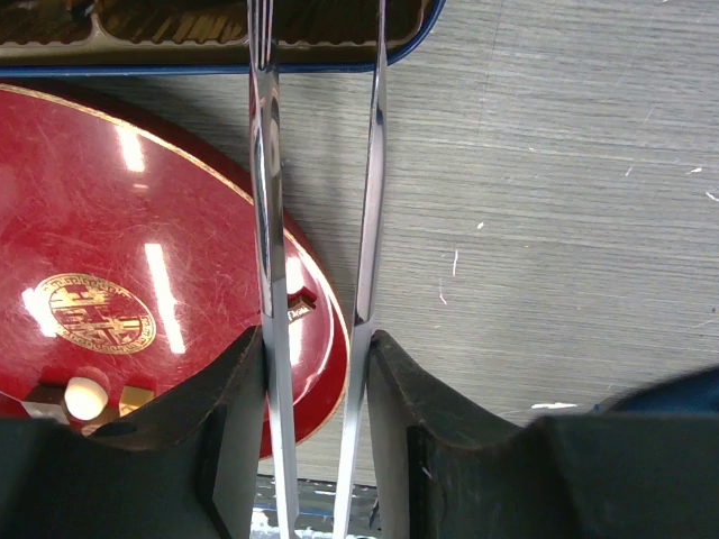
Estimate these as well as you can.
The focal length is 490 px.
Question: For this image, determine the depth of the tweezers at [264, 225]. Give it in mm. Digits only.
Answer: 116

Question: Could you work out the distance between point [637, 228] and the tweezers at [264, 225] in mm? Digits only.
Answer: 188

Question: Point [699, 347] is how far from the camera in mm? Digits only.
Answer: 286

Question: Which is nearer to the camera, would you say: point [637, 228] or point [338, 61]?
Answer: point [338, 61]

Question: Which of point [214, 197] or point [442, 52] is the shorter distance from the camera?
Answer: point [442, 52]

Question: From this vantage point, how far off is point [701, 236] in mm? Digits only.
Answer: 233

